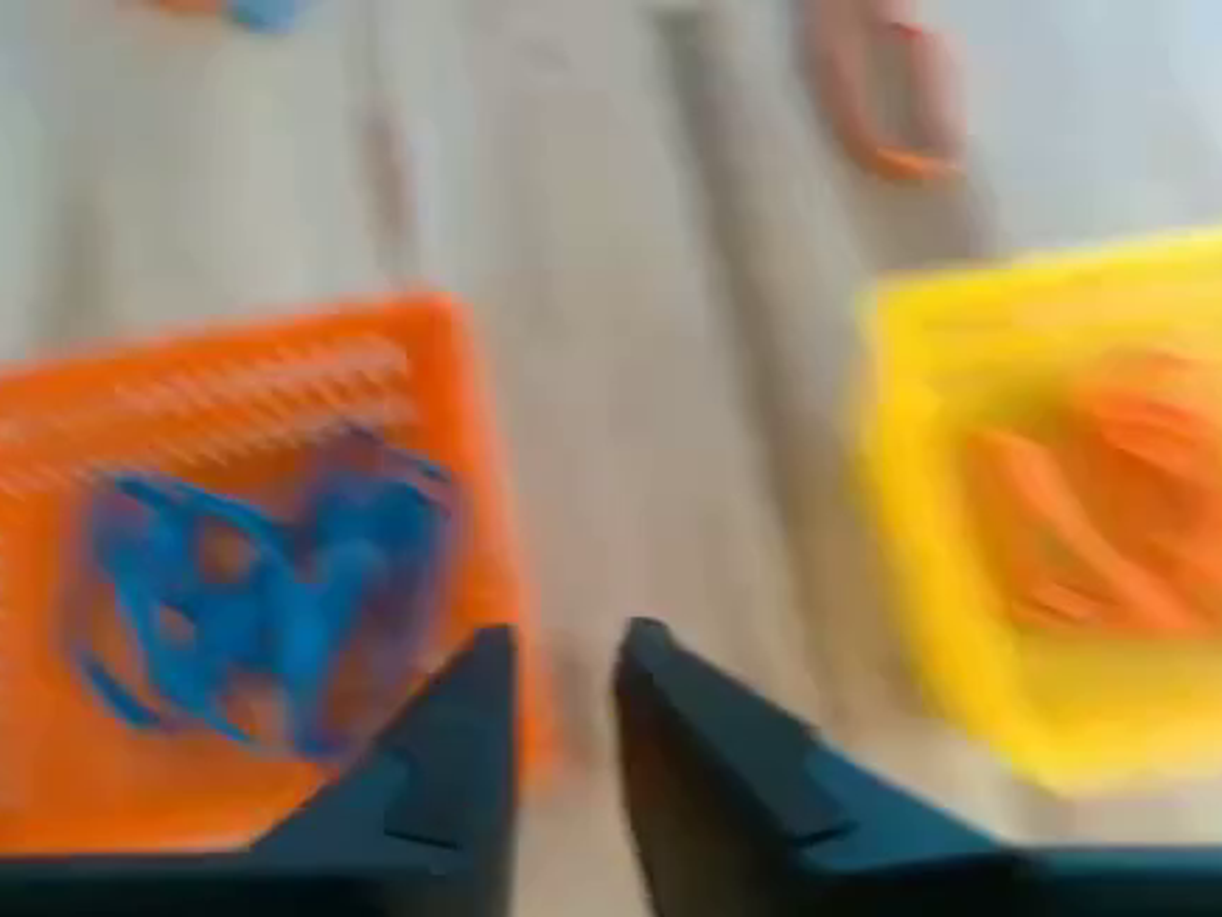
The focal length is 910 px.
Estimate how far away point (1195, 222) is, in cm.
27.1
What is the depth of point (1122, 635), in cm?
23.3
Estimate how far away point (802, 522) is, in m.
0.25
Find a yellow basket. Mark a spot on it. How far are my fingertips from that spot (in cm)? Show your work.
Where the fingertips would meet: at (577, 658), depth ≈ 10.9 cm
Yellow basket: at (1136, 727), depth ≈ 18.3 cm
Ahead = object depth − fingertip depth = 18.3 − 10.9 = 7.4 cm
Right of the fingertips ≈ 12.1 cm
Down from the fingertips ≈ 2.7 cm
Total distance = √(ahead² + right² + down²) = √(7.4² + 12.1² + 2.7²) = 14.4 cm
